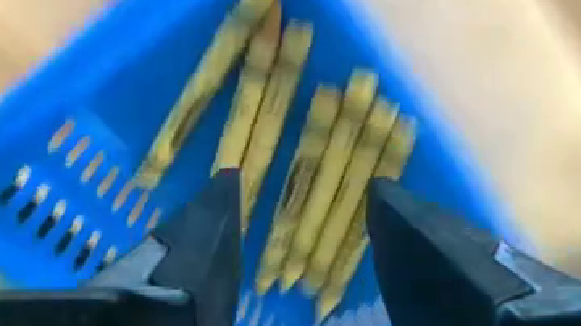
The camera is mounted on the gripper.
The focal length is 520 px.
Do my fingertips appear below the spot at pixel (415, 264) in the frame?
No.
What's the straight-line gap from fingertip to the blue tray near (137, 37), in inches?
2.8 in.
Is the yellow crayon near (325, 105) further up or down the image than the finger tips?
Up.
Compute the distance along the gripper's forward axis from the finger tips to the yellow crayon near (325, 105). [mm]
55 mm.
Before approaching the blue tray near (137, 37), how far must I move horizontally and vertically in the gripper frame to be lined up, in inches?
Left by 1.9 in; up by 0.9 in.
